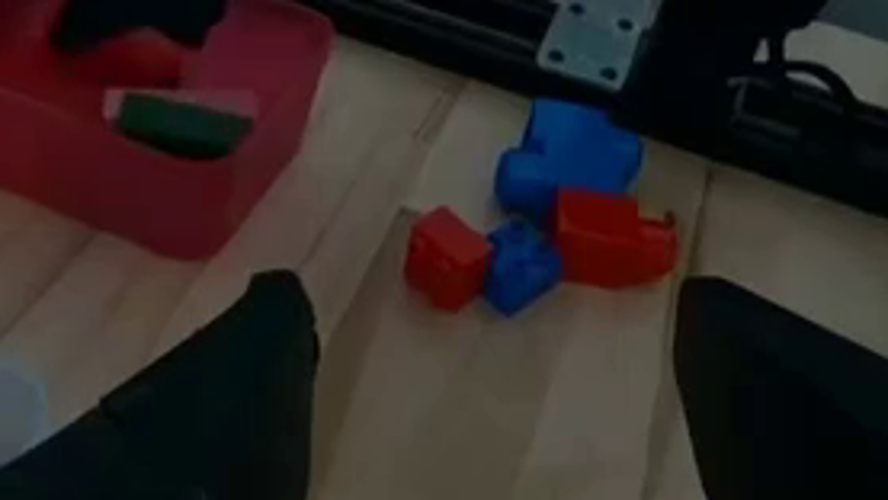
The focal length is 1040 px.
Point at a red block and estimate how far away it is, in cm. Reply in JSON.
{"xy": [447, 248], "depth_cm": 44.3}
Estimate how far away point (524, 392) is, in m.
0.429
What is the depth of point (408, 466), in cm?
39.6
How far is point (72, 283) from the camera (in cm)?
43.7
